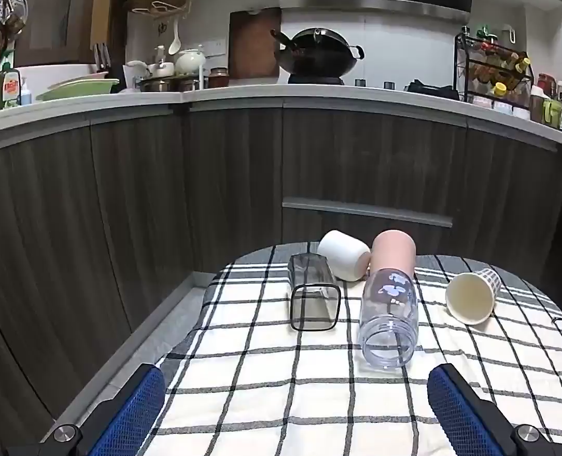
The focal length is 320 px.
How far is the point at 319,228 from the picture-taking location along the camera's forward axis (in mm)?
1084

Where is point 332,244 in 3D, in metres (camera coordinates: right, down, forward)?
(0.075, 0.024, 0.464)

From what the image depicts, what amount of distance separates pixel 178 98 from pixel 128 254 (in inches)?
21.53

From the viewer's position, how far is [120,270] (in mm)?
845

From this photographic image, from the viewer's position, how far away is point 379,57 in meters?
1.305

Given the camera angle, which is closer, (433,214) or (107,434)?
(107,434)

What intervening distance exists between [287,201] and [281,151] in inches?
6.75

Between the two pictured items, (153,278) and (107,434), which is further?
(153,278)

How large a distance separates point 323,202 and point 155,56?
1.153 meters

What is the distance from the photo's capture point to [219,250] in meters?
1.225

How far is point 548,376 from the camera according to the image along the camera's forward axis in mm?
250

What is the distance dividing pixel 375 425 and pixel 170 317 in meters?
1.052

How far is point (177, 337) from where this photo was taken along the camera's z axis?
1.032 m

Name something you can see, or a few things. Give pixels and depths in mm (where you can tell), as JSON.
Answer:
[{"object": "square dark glass", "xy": [314, 298]}, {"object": "paper cup", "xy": [473, 298], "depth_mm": 359}, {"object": "white cup", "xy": [346, 254], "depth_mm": 450}, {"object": "checked cloth", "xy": [290, 442], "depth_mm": 218}]

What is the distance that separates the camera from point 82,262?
2.285ft

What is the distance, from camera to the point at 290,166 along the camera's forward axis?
1.037 meters

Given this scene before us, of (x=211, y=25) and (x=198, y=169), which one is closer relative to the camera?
(x=198, y=169)

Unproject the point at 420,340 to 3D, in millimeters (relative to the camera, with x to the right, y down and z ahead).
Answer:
(169, 132, 340)
